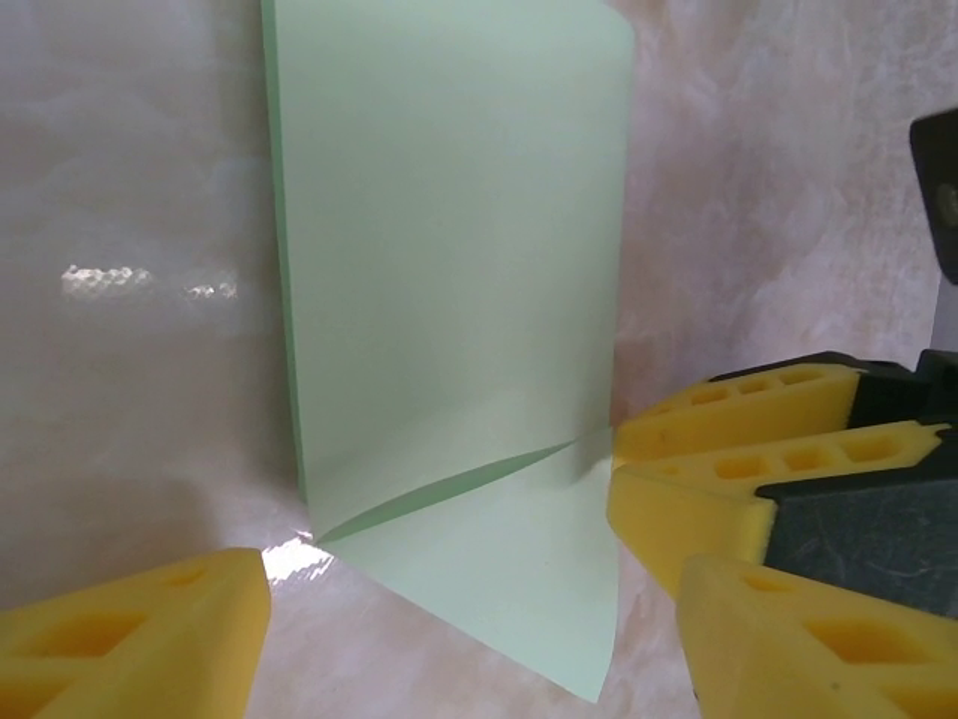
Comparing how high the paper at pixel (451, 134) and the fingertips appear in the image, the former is higher.
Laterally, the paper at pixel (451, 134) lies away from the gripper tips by 0.005 m left.
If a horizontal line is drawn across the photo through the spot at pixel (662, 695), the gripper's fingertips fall above it.
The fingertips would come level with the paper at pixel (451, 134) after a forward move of 0.056 m.
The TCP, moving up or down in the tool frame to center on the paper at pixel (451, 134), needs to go 0.062 m up.
